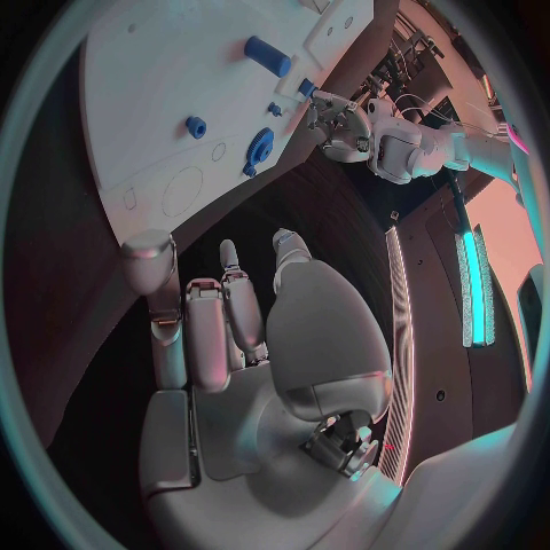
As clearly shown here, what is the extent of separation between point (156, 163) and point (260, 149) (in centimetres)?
18.4

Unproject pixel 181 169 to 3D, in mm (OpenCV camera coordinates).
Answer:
(-97, -91, 136)

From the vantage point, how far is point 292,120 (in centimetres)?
26.8

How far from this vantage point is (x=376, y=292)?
4.827ft

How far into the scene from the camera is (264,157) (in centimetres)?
25.4

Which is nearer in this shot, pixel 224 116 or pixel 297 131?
pixel 224 116

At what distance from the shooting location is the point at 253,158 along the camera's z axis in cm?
24.2

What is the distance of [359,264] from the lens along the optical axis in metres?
1.408

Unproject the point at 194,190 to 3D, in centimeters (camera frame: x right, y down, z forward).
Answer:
(-10.5, -9.2, 18.5)

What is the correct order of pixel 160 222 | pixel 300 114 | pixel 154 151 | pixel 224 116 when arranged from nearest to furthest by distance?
pixel 154 151, pixel 224 116, pixel 160 222, pixel 300 114

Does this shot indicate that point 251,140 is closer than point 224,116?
No

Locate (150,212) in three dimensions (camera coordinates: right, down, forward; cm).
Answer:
(-13.1, -5.4, 13.3)

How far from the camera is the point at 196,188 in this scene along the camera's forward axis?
0.186 meters

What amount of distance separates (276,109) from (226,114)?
96 millimetres

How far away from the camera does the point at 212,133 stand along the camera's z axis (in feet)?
0.444

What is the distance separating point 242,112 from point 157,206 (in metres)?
0.134

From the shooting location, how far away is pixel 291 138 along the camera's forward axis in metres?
0.356

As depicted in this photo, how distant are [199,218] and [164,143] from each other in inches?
7.00

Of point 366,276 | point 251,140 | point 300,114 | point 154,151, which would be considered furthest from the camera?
point 366,276

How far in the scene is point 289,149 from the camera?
0.414 meters

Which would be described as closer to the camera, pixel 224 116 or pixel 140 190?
pixel 140 190

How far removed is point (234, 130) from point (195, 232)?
0.581ft

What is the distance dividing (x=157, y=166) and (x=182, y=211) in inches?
3.54
